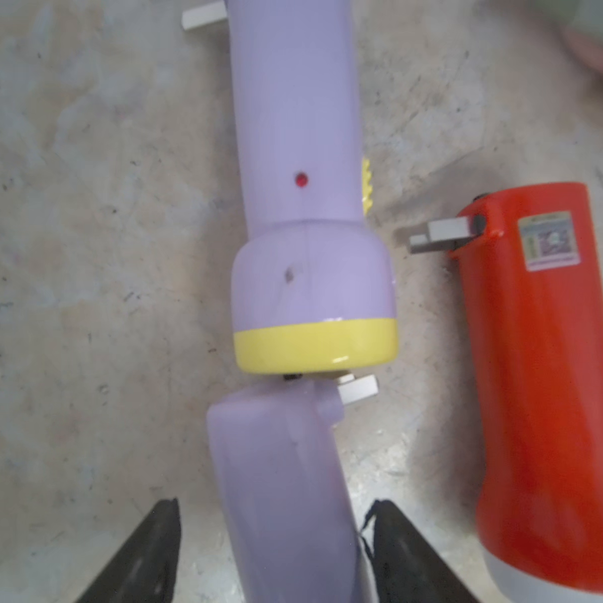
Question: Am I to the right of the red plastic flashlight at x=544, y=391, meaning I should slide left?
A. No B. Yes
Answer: A. No

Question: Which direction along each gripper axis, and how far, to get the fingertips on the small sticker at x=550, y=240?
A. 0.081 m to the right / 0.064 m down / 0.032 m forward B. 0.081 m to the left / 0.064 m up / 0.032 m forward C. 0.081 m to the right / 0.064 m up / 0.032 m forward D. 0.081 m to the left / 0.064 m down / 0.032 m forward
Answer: C. 0.081 m to the right / 0.064 m up / 0.032 m forward

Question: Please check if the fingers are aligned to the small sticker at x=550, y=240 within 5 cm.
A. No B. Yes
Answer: A. No

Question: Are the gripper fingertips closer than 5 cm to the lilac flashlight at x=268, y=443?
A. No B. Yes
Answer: B. Yes

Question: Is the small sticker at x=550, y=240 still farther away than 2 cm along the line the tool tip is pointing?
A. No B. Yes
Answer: B. Yes

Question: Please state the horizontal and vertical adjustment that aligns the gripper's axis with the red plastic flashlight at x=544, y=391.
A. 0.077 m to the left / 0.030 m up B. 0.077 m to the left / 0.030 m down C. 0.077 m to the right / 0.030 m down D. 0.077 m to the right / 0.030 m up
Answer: D. 0.077 m to the right / 0.030 m up

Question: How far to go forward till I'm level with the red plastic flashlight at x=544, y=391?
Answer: 0.012 m

